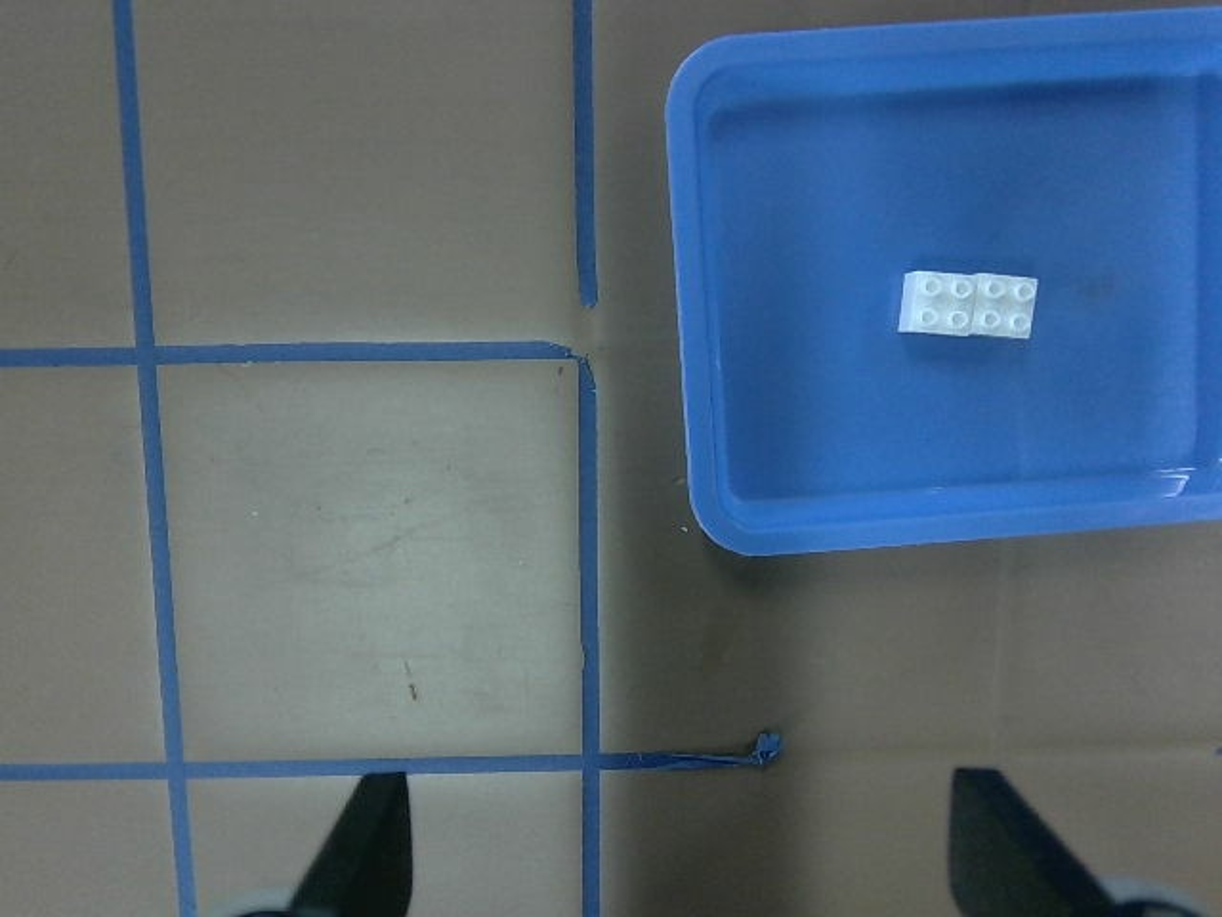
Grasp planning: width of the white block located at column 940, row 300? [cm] Maybe 3.7 centimeters.
